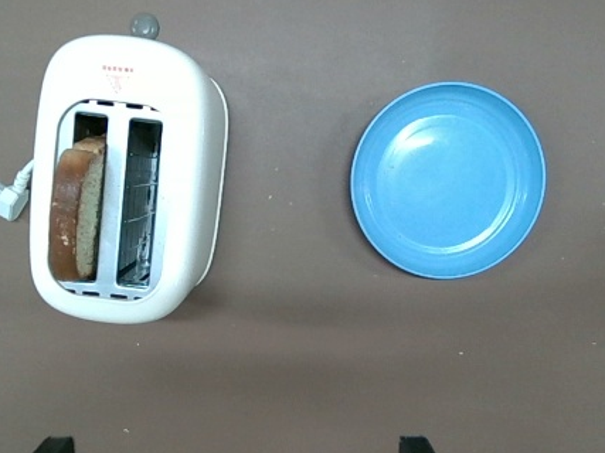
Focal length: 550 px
Operator: Viewing the camera frame through a mirror by mistake, on which side of the gripper would the toaster seen at x=135, y=92 seem to be, left or right?
(A) left (B) right
Robot: B
Operator: If pixels are streamed from the bottom row upward, does the slice seen at x=75, y=213 arrive before the toaster seen at x=135, y=92?
(A) yes (B) no
Robot: A
Operator: Once the photo is flipped top to bottom, which side of the frame holds the slice seen at x=75, y=213, right or left?
(A) right (B) left
Robot: B
Operator: Counting everything to the gripper's left as seen by the camera, is the toaster seen at x=135, y=92 one of the things counted?
(A) no (B) yes
Robot: B
